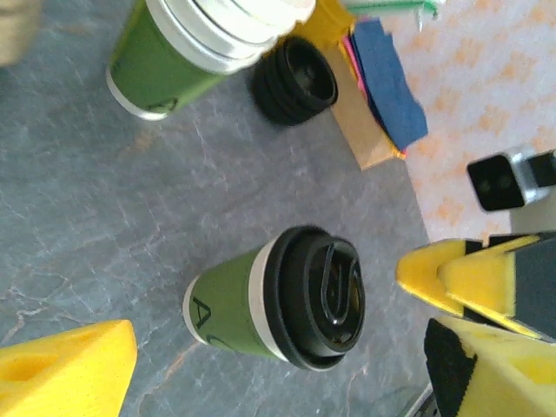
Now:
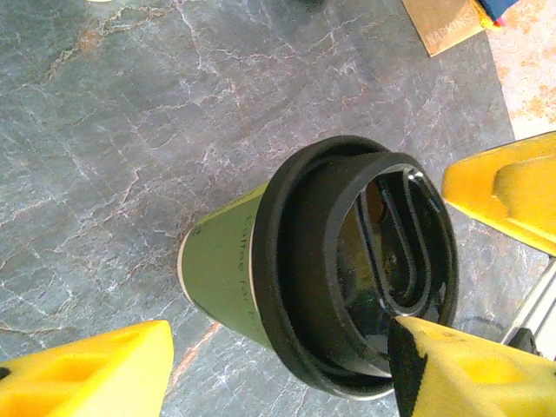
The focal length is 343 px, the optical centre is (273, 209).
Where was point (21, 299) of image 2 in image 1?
[79, 299]
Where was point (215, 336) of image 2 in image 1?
[197, 349]
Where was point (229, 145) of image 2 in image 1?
[218, 215]
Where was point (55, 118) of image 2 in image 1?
[116, 186]
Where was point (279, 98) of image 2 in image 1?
[254, 187]
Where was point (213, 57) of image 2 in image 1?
[213, 157]
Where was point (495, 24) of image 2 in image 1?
[402, 153]
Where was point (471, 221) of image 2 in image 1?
[391, 293]
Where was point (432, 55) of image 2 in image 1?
[362, 167]
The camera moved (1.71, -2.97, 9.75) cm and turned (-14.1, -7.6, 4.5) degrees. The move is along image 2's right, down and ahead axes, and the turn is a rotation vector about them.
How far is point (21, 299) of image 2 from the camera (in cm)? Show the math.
Match in image 1: (79, 299)
Lens distortion: small
Corrected for the turn = (79, 299) rotated by (14.1, 7.6, -4.5) degrees = (145, 222)
Shift in x = 145 - 21 = 124 px
Pixels from centre = 145 - 273 = -128 px
Depth = (focal length * move right - pixels from centre * move ahead) / shift = (343 * 1.71 - (-128) * 9.75) / 124 = (586.53 - (-1248)) / 124 = 1834.53 / 124 = 14.8 cm
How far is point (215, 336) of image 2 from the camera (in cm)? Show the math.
Match in image 1: (197, 349)
Lens distortion: small
Corrected for the turn = (197, 349) rotated by (14.1, 7.6, -4.5) degrees = (254, 260)
Shift in y = 260 - 336 = -76 px
Pixels from centre = 260 - 209 = 51 px
Depth = (focal length * move down - pixels from centre * move ahead) / shift = (343 * (-2.97) - 51 * 9.75) / (-76) = (-1018.71 - 497.25) / (-76) = -1515.96 / (-76) = 19.9 cm
